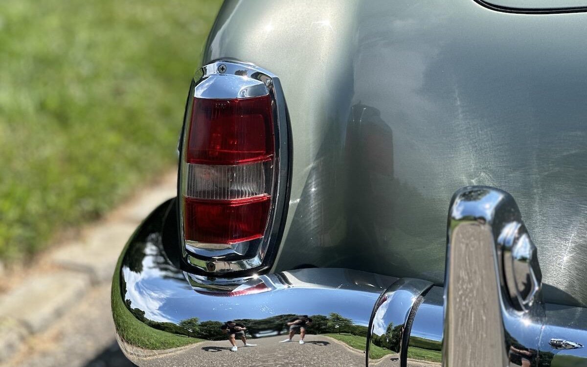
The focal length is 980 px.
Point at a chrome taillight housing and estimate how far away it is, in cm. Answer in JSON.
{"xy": [232, 170], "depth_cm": 112.9}
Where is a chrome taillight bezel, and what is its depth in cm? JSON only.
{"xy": [230, 89], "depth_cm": 111.1}
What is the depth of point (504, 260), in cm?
96.6
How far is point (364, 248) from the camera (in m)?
1.15
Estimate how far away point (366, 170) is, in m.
1.12
